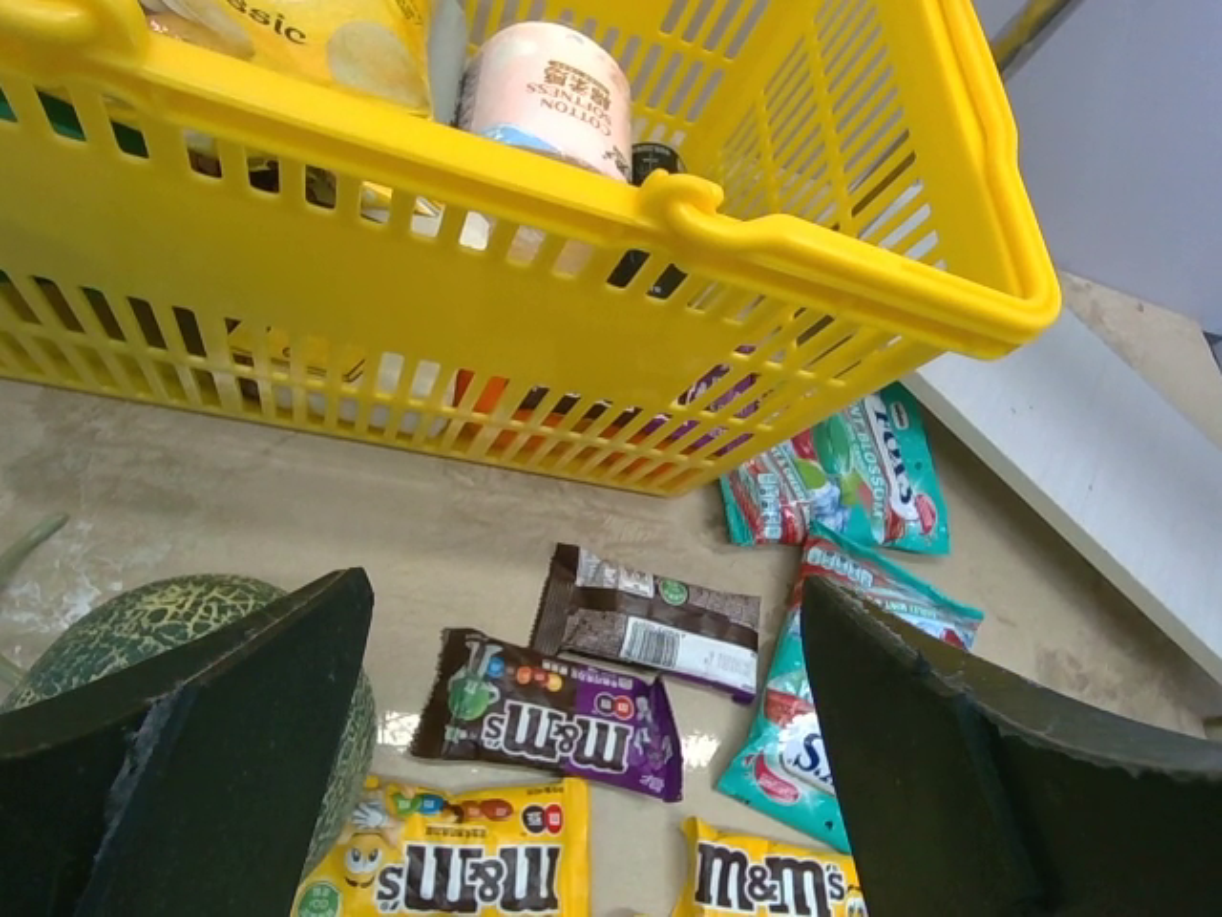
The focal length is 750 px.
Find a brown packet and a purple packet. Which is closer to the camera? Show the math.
Brown packet: pixel (604, 610), depth ~ 38.8 cm
Purple packet: pixel (506, 705), depth ~ 34.9 cm
Compare the depths: 34.9 < 38.8
Answer: purple packet
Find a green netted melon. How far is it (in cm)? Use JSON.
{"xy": [163, 616], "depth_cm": 22.8}
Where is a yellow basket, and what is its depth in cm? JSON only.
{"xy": [871, 247], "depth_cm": 22.6}
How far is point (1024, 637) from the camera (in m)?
0.516
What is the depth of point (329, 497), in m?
0.376
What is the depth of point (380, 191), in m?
0.231
